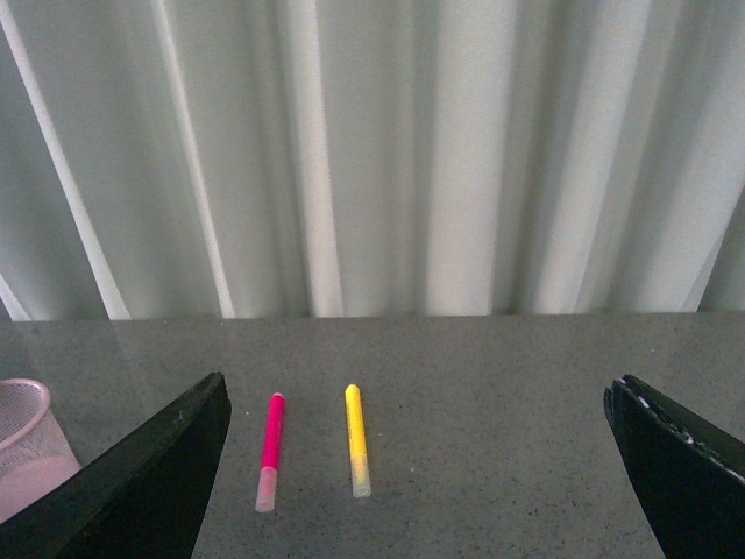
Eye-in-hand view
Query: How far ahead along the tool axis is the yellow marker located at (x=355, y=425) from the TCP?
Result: 25.4 cm
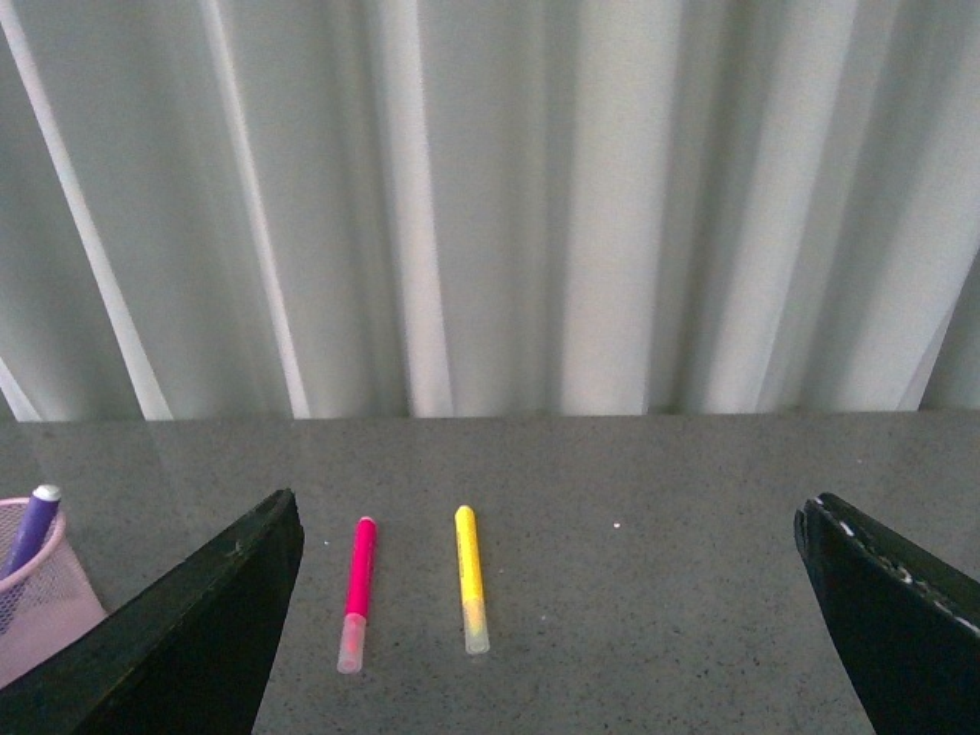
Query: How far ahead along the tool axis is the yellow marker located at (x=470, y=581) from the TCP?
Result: 23.3 cm
